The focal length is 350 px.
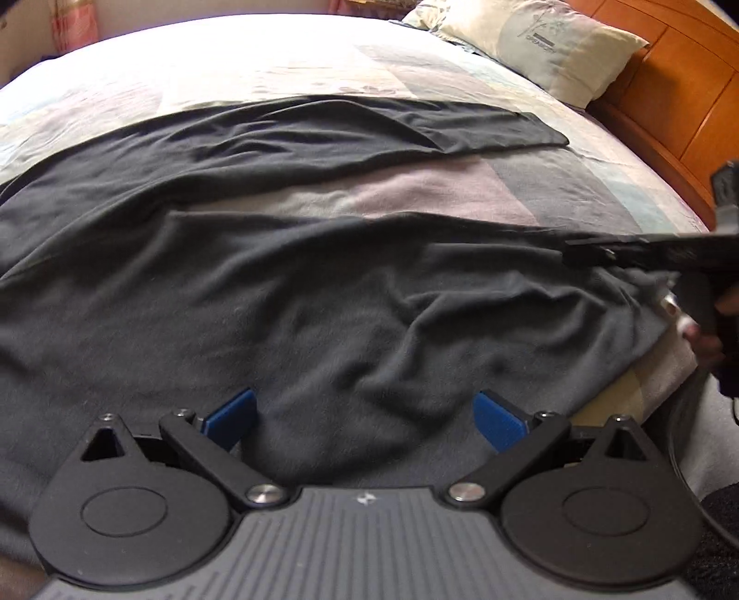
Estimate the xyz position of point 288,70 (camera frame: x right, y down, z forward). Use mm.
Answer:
(-116, -362, 418)

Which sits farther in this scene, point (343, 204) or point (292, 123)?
point (292, 123)

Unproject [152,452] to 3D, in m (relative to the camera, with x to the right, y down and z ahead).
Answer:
(-0.063, 0.042, 0.082)

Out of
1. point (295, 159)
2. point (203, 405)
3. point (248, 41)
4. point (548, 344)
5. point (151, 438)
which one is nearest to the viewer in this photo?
point (151, 438)

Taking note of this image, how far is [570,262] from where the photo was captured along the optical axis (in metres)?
0.24

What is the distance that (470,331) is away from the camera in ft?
0.63

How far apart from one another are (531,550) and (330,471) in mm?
110

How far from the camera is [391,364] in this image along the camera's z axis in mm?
172

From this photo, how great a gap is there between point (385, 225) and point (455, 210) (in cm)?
8.0

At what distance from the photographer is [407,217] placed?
227 millimetres

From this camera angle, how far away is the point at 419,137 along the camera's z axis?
32.5 centimetres

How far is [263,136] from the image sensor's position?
27.9 cm

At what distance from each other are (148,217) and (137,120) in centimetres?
21.4

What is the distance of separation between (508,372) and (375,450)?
0.09 metres

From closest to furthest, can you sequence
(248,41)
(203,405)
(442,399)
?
(203,405) < (442,399) < (248,41)

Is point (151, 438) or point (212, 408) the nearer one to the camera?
point (151, 438)

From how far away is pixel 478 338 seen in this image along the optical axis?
19.1 cm

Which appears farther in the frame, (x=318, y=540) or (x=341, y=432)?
(x=341, y=432)

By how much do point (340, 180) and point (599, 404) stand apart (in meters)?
0.25

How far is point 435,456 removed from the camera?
150mm

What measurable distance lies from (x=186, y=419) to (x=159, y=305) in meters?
0.10

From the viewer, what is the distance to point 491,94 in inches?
20.69

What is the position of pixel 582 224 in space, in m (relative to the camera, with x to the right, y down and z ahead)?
(0.230, -0.093, 0.307)
